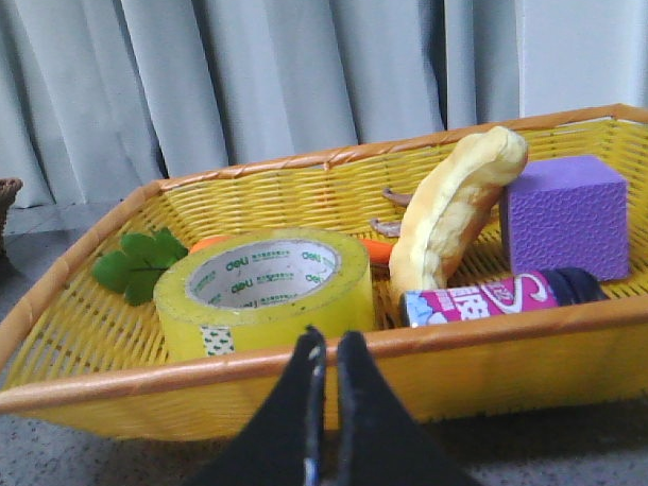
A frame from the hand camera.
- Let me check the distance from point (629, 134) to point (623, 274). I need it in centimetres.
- 14.7 cm
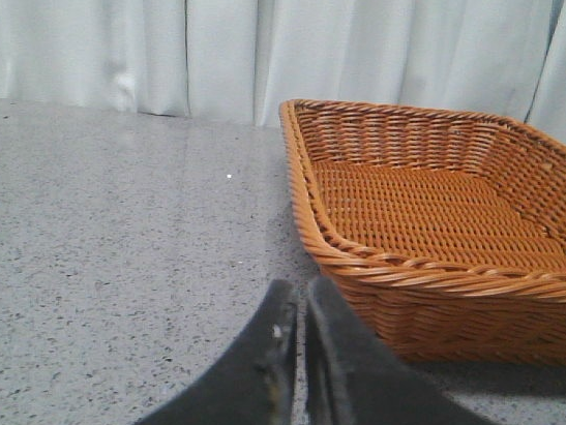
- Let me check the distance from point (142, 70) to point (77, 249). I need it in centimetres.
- 35.0 cm
